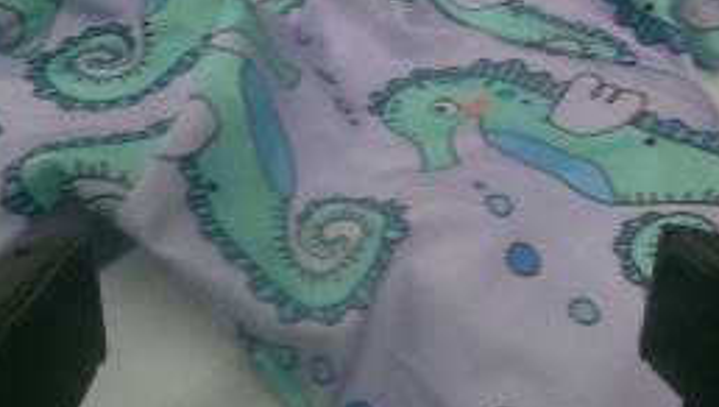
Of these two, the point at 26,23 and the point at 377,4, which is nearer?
the point at 26,23

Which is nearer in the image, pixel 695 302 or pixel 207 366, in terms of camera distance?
pixel 695 302

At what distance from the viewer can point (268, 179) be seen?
0.480 ft

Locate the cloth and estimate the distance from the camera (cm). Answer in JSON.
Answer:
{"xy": [391, 160], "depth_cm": 16.9}

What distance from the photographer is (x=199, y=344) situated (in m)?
0.138

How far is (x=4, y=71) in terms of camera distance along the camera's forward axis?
166 mm

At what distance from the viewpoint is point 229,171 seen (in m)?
0.140

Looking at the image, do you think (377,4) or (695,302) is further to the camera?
(377,4)

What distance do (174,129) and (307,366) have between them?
61 millimetres

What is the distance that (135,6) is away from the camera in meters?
0.176

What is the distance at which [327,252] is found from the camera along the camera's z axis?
0.140 metres

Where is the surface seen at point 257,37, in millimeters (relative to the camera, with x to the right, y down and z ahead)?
(-29, -47, 169)

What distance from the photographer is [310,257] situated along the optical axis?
0.450 ft

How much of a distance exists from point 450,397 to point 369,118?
0.086m

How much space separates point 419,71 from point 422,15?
0.032 m

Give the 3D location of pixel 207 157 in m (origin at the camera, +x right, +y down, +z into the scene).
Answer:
(-0.035, -0.011, 0.138)

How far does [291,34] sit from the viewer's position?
0.186 metres

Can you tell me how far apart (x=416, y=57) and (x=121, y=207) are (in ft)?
0.379
